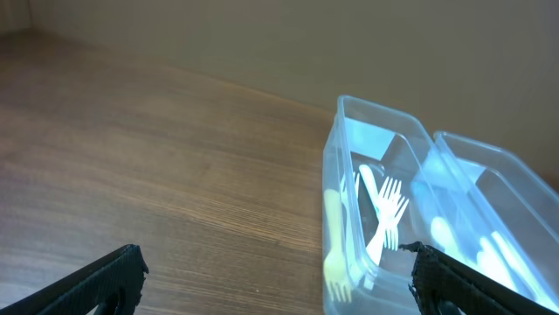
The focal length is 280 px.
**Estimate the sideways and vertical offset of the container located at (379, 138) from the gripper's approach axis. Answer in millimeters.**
right 162 mm; down 103 mm

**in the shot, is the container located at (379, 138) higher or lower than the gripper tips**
higher

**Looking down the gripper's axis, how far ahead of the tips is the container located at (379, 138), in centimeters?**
36.0 cm

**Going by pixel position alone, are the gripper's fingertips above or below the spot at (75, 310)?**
above

